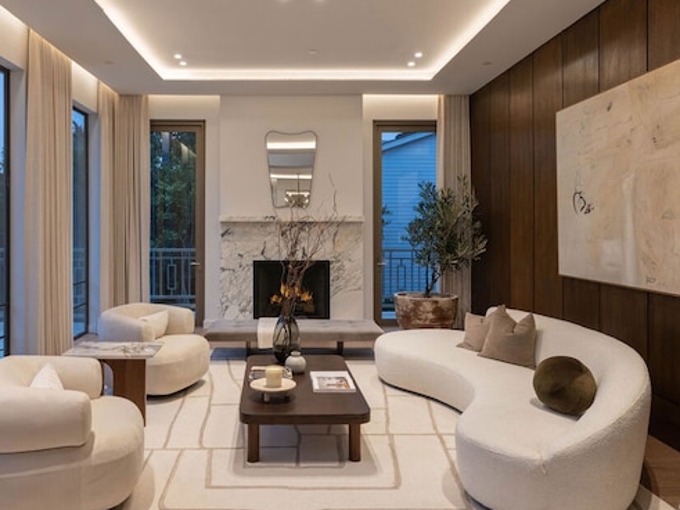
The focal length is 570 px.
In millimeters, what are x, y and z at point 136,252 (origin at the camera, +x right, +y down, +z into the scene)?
(-2606, -26, 7086)

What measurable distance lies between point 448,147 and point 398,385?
149 inches

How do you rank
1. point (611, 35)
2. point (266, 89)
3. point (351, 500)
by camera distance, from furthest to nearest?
point (266, 89)
point (611, 35)
point (351, 500)

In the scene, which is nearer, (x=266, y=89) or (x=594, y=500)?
(x=594, y=500)

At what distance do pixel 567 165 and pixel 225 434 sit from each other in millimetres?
3510

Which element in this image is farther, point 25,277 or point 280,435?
point 25,277

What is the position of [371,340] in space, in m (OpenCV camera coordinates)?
(0.30, 0.83, 5.60)

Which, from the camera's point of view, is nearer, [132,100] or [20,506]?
[20,506]

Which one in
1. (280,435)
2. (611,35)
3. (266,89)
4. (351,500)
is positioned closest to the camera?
(351,500)

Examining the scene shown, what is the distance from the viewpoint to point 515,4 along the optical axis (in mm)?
4475

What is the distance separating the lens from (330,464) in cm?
320

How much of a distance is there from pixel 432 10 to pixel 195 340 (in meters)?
3.47

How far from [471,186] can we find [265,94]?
2885mm

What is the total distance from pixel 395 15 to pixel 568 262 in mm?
2602

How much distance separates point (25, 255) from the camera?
481 centimetres

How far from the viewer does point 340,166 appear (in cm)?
739

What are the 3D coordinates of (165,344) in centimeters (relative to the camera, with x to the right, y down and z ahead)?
(-141, 72, 448)

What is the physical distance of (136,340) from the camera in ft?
14.3

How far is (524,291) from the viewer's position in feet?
19.4

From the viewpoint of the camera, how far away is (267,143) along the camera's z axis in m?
7.29

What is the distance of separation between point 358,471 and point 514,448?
35.3 inches

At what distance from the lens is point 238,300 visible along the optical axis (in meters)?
7.28

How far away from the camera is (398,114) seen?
7.64 metres
